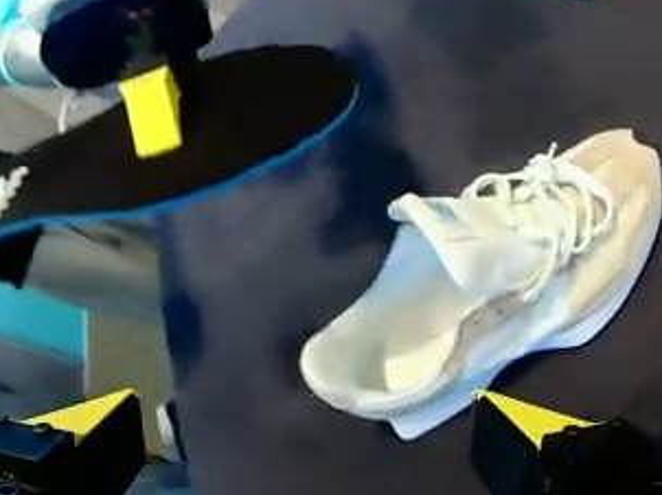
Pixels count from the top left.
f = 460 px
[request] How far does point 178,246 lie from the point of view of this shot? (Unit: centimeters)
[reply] I'd estimate 65.1 cm.
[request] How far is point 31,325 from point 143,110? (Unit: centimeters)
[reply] approx 252.1 cm
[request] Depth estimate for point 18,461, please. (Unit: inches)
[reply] 2.4 in, roughly.
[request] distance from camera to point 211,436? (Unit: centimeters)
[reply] Maybe 47.9 cm.
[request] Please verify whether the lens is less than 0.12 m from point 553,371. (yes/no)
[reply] no
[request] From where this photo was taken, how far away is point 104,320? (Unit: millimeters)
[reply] That's 2349 mm.
